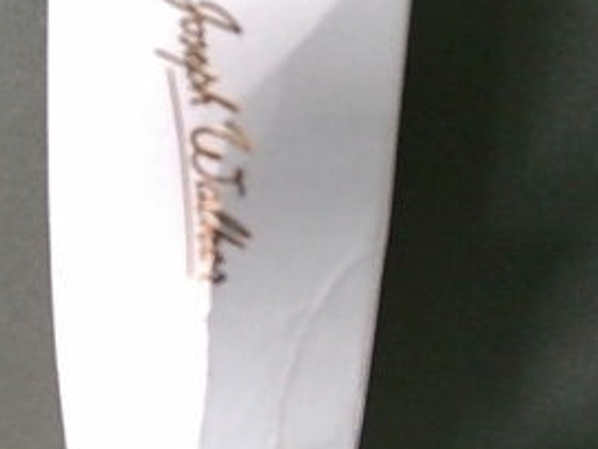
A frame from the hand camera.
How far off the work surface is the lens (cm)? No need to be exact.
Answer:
17 cm
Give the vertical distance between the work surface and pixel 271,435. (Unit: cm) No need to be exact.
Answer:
8 cm
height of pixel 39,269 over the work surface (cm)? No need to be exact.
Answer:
0 cm
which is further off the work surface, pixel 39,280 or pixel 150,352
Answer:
pixel 150,352
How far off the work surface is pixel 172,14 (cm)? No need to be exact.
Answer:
8 cm
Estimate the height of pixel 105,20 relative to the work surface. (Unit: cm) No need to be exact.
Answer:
8 cm
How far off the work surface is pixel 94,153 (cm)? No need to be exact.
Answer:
8 cm
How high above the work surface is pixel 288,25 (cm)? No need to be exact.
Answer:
8 cm
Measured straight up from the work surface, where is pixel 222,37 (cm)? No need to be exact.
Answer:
8 cm
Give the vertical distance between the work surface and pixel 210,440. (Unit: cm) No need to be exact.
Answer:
8 cm
